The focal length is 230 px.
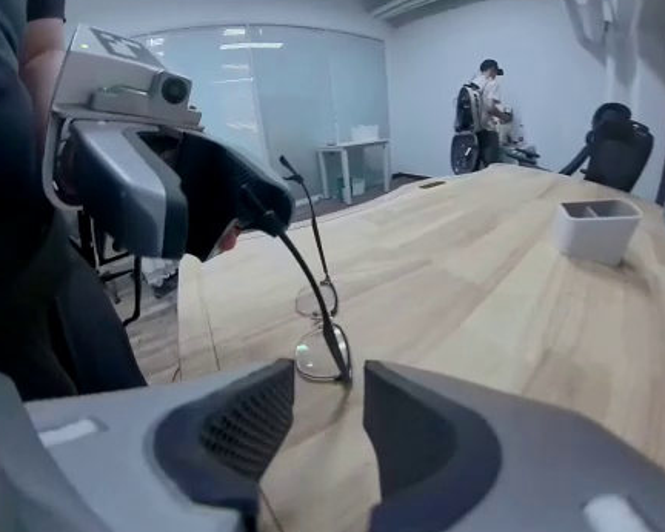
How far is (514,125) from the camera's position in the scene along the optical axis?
2192 mm

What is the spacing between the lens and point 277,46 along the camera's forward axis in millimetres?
2192

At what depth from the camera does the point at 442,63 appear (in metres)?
2.488

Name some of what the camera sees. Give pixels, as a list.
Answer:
- glasses (322,355)

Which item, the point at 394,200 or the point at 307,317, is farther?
the point at 394,200

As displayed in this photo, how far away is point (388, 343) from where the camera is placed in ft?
0.682

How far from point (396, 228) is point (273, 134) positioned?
2.985m

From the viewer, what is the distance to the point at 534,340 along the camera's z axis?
17.8 cm

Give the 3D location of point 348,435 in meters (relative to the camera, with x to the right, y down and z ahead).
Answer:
(0.012, 0.118, 0.143)

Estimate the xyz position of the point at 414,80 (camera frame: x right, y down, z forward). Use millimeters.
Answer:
(1345, -2934, 2938)

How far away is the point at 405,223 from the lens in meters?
0.432

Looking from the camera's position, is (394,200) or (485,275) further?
(394,200)

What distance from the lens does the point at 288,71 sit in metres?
2.423

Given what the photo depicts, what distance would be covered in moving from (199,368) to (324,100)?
11.910ft

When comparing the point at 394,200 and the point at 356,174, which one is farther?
the point at 356,174

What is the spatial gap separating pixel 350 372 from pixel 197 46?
11.110 ft

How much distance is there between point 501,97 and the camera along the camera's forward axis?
2158 millimetres

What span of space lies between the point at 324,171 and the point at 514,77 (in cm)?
290.2
